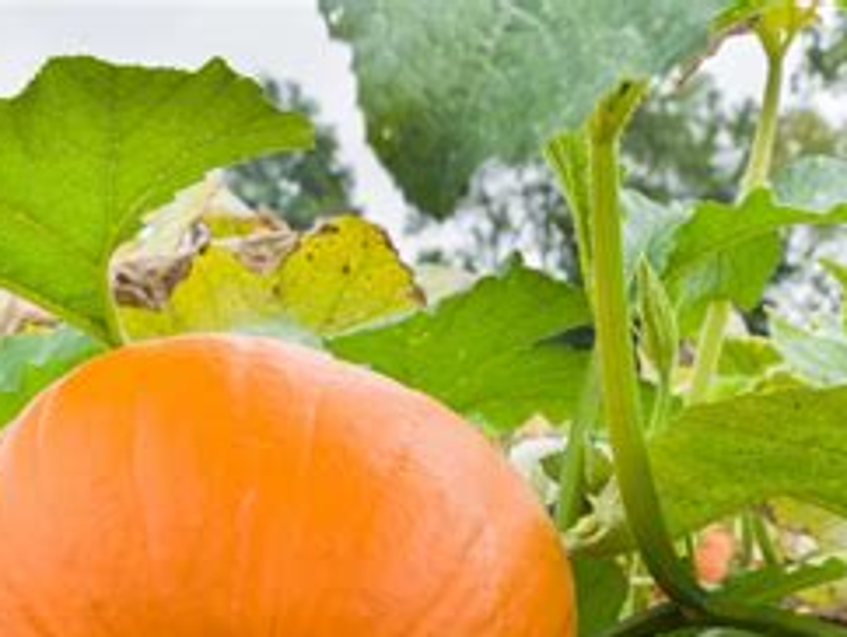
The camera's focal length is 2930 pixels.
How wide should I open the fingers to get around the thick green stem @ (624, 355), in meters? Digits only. 0.02
